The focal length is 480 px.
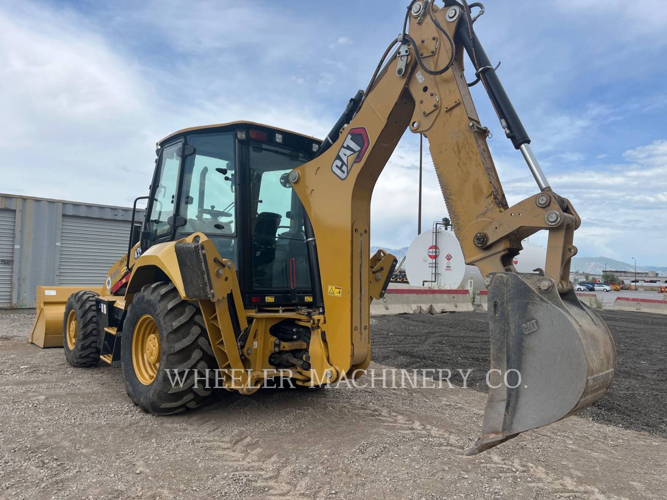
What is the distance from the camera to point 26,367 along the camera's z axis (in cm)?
598

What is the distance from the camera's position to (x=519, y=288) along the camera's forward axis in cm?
257

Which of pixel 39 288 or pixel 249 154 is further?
pixel 39 288

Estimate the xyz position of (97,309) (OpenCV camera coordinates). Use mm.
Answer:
(-3008, 751, 6094)

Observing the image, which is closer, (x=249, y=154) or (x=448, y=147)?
(x=448, y=147)

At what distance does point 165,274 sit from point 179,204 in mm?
691

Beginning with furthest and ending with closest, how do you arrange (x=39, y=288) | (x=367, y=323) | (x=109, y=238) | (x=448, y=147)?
1. (x=109, y=238)
2. (x=39, y=288)
3. (x=367, y=323)
4. (x=448, y=147)

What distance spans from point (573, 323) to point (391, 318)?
10359 mm

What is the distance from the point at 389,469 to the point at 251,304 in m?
1.76

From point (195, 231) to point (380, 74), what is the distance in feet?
7.18

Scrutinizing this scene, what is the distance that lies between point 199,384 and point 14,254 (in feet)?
34.0

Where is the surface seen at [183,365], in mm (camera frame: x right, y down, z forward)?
(-1233, 955, 3943)

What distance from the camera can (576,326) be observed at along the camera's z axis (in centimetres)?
237

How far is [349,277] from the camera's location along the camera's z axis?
12.2ft

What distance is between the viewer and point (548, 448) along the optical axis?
12.1ft

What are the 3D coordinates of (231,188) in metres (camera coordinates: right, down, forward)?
(-0.91, -0.55, 4.29)

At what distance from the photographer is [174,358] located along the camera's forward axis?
3939mm

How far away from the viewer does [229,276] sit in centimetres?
380

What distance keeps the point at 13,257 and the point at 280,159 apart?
10.5 meters

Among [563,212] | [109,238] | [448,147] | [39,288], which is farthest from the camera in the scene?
[109,238]

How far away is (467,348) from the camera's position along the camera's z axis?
854cm

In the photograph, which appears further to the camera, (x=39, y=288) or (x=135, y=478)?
(x=39, y=288)

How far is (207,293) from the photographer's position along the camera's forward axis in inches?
147
